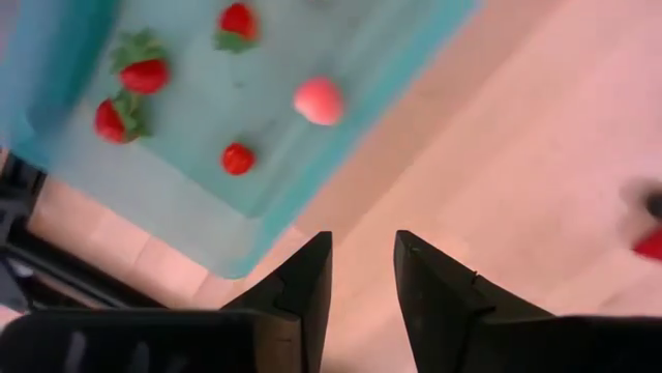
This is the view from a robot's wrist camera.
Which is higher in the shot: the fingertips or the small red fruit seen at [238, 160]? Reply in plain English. The small red fruit seen at [238, 160] is higher in the shot.
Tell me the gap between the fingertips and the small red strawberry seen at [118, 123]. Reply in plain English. Measured at the fingertips, my distance to the small red strawberry seen at [118, 123] is 22.3 cm.
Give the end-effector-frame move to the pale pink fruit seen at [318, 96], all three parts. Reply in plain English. The end effector reaches the pale pink fruit seen at [318, 96] with its fingertips after moving 2.2 cm to the left, 3.7 cm up and 14.5 cm forward.
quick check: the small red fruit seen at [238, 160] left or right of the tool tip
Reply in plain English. To line up with the small red fruit seen at [238, 160], the gripper must shift left.
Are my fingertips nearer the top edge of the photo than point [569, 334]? Yes.
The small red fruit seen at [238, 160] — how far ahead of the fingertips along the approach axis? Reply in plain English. Looking down the gripper's axis, the fingertips are behind the small red fruit seen at [238, 160] by 15.1 cm.
